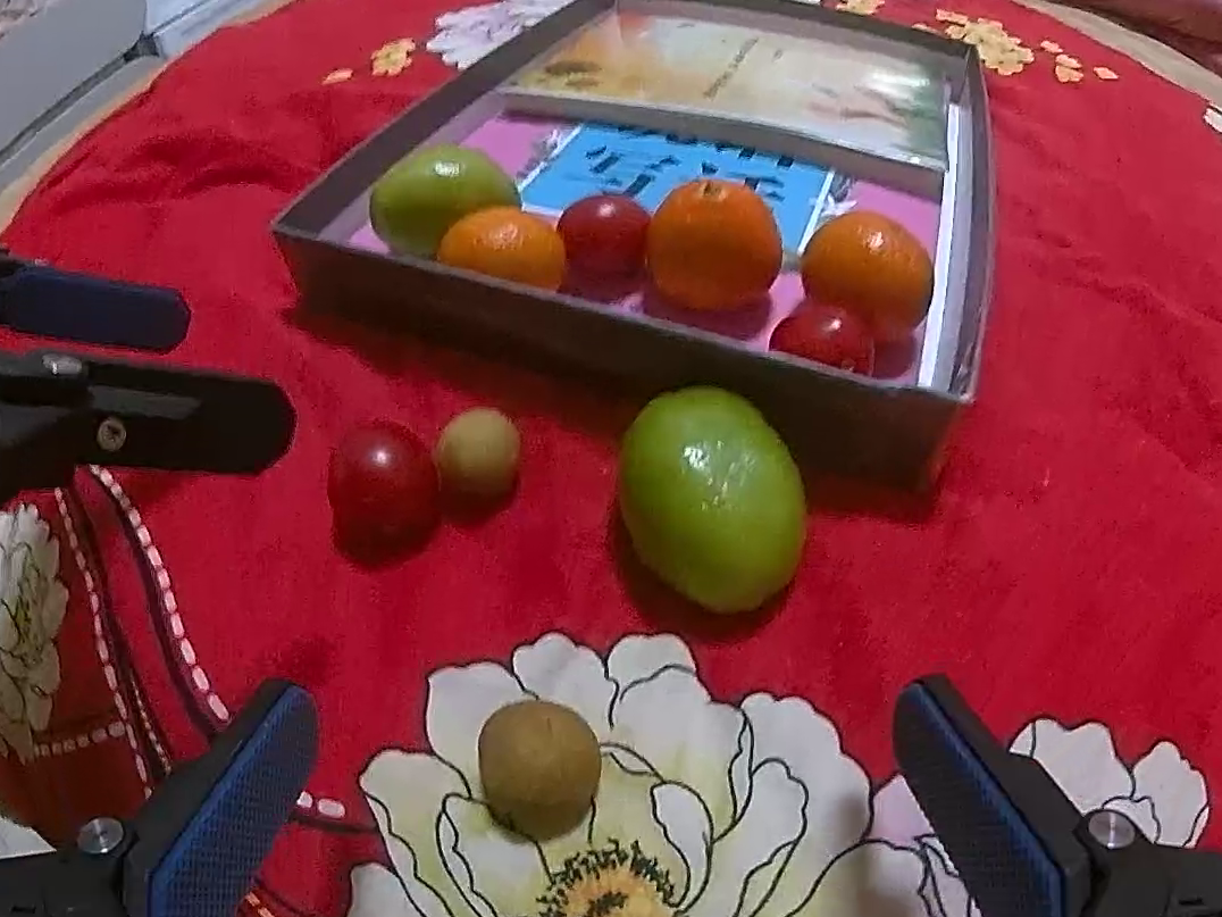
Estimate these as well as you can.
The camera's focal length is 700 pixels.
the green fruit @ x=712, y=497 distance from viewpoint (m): 0.152
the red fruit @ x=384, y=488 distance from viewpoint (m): 0.173
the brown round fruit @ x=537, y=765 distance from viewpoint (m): 0.131
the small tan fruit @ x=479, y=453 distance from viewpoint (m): 0.179
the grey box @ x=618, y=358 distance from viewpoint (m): 0.186
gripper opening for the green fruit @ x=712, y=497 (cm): 4.4
